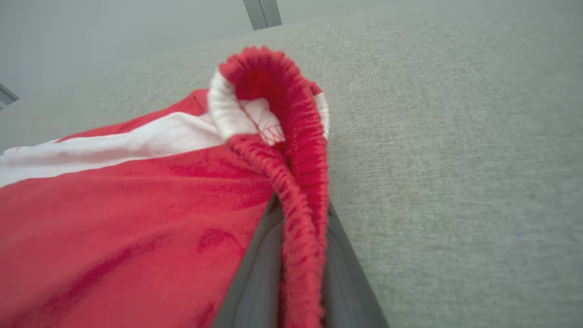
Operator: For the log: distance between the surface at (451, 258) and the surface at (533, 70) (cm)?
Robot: 13.8 cm
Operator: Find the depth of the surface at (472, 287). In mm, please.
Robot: 78 mm
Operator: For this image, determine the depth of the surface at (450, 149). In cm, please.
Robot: 11.1 cm
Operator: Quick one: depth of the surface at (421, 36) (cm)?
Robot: 17.7 cm
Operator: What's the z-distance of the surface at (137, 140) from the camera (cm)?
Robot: 14.6 cm
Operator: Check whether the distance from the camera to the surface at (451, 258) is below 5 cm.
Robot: No
